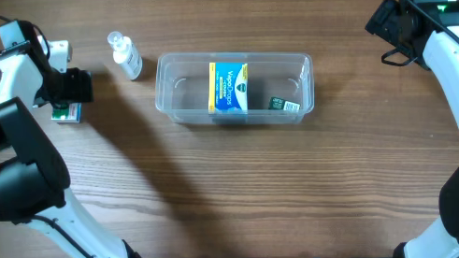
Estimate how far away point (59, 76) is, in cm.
79.9
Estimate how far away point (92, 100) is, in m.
0.866
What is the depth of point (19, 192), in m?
0.497
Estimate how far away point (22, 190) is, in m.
0.498
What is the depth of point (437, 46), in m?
0.543
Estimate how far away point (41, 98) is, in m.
0.841
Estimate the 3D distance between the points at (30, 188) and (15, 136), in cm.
6.4
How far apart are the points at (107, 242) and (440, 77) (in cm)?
53.4
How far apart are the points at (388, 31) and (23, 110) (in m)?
0.580
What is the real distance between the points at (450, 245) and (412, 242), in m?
0.129
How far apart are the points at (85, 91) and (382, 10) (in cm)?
59.8
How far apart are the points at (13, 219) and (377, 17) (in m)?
0.647
